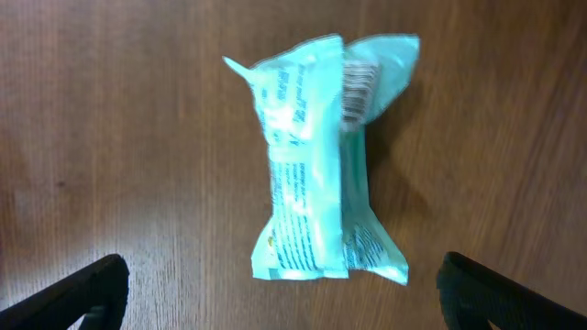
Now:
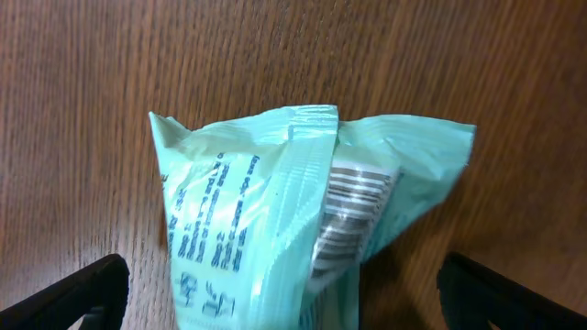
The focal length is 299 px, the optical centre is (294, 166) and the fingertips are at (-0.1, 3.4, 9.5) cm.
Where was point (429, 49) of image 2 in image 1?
[389, 3]
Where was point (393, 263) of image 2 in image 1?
[384, 145]
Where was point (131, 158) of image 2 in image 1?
[205, 97]
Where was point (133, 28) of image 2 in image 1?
[201, 9]
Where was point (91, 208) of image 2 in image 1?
[180, 137]
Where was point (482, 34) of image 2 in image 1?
out of view
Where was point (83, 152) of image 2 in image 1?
[173, 98]
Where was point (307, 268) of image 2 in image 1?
[340, 115]
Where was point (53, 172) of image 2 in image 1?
[152, 117]
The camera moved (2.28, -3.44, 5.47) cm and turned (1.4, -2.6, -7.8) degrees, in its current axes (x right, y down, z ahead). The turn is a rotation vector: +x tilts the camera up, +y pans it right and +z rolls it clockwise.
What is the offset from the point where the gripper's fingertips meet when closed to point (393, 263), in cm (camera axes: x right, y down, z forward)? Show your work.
In image 1: (384, 145)
Lens distortion: small
Without the rotation = (384, 145) rotated by (-1.4, 2.6, 7.8) degrees = (400, 166)
Shift in y = 166 − 263 = -97 px
Pixels from centre = 166 − 166 = 0 px
Depth = (focal length × move down − pixels from centre × move ahead) ÷ shift = (299 × (-3.44) − 0 × 5.47) ÷ (-97) = (-1028.56 − 0) ÷ (-97) = -1028.56 ÷ (-97) = 10.6 cm
Right of the camera = (x − centre x) × depth ÷ focal length = (393 − 294) × 10.6 ÷ 299 = 3.5 cm
Down from the camera = (y − centre y) × depth ÷ focal length = (263 − 166) × 10.6 ÷ 299 = 3.4 cm
Offset = (right, down, depth) − fingertips = (3.5, 3.4, 10.6) − (-0.1, 3.4, 9.5) = (3.6, 0.0, 1.1) cm
If I closed now, would that point be between the fingertips? maybe
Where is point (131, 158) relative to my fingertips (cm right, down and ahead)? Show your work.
In image 1: (205, 97)
Lens distortion: small
Without the rotation = (205, 97) rotated by (-1.4, 2.6, 7.8) degrees = (229, 95)
Shift in x = 229 − 131 = 98 px
Pixels from centre = 229 − 294 = -65 px
Depth = (focal length × move right − pixels from centre × move ahead) ÷ shift = (299 × 2.28 − (-65) × 5.47) ÷ 98 = (681.72 − (-355.55)) ÷ 98 = 1037.27 ÷ 98 = 10.6 cm
Right of the camera = (x − centre x) × depth ÷ focal length = (131 − 294) × 10.6 ÷ 299 = -5.8 cm
Down from the camera = (y − centre y) × depth ÷ focal length = (158 − 166) × 10.6 ÷ 299 = -0.3 cm
Offset = (right, down, depth) − fingertips = (-5.8, -0.3, 10.6) − (-0.1, 3.4, 9.5) = (-5.7, -3.7, 1.1) cm
If I closed now, would that point be between the fingertips? no
